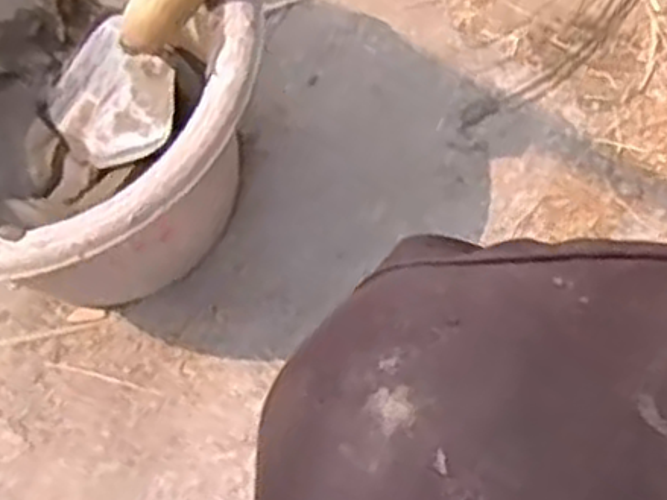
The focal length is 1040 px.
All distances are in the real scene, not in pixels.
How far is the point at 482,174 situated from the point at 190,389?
262mm

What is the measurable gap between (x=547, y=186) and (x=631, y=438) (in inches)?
19.43

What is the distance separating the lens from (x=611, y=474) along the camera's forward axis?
28.4 centimetres

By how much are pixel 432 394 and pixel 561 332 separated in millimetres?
45

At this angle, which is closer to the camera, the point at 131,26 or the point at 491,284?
the point at 491,284

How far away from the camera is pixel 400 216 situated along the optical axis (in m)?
0.75

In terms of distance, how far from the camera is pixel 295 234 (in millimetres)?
739

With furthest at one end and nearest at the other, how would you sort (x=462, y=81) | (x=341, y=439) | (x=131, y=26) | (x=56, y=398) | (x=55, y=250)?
(x=462, y=81) > (x=56, y=398) > (x=131, y=26) > (x=55, y=250) > (x=341, y=439)

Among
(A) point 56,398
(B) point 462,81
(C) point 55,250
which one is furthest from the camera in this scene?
(B) point 462,81

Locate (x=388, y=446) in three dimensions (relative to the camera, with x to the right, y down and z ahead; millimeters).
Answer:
(15, 54, 284)

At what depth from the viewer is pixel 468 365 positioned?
11.43 inches

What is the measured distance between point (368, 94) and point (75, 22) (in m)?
0.21

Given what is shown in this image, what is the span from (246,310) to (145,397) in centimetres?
9.0

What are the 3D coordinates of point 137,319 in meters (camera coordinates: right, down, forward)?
(-0.135, 0.049, 0.740)

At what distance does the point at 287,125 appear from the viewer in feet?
2.57

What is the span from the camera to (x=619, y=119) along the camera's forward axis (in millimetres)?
791

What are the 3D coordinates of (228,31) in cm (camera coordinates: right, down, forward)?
(-5.6, -11.9, 58.7)

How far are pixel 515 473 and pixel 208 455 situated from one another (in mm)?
443

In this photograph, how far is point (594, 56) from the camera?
2.661ft

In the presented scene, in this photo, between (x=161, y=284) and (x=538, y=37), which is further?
(x=538, y=37)

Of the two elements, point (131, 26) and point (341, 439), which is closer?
point (341, 439)

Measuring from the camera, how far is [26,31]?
756mm

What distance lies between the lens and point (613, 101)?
79.7 centimetres
